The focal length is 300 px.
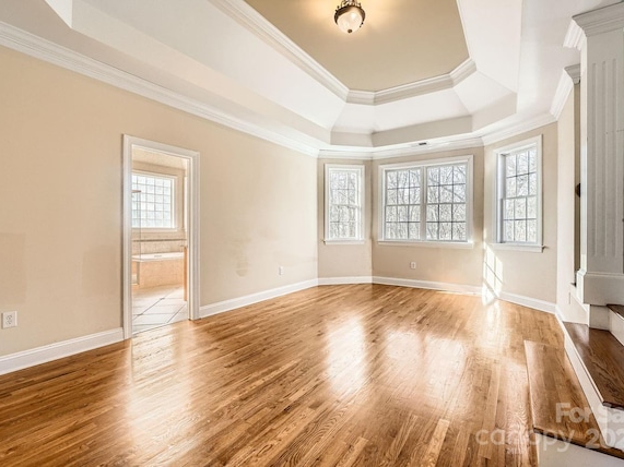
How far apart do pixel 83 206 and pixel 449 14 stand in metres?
4.19

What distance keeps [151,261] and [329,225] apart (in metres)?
3.66

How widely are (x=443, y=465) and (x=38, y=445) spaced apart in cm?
218

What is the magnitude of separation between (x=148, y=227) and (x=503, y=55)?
23.4 ft

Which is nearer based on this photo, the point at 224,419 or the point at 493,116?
the point at 224,419

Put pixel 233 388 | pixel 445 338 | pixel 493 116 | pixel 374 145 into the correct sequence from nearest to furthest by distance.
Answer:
pixel 233 388 < pixel 445 338 < pixel 493 116 < pixel 374 145

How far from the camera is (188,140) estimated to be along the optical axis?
3.92 meters

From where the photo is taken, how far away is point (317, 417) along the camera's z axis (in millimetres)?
1929

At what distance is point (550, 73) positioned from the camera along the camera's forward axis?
321 cm

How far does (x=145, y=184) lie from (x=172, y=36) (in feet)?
15.5

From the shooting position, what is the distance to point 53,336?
281 cm

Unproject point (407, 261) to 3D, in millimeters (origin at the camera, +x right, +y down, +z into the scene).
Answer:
(1939, 567, 6134)

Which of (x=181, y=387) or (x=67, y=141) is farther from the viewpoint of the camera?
(x=67, y=141)

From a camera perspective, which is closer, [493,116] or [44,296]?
[44,296]

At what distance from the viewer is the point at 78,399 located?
2167mm

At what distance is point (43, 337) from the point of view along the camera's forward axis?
9.03 feet

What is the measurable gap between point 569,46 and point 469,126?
7.98 ft

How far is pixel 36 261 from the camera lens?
107 inches

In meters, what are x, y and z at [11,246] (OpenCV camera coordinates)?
(-2.51, 0.10, 2.60)

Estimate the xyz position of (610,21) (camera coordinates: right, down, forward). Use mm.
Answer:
(2214, -1577, 2201)

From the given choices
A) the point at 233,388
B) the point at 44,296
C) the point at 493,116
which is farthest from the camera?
the point at 493,116

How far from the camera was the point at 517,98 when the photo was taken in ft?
12.8

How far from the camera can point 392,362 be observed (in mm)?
2706
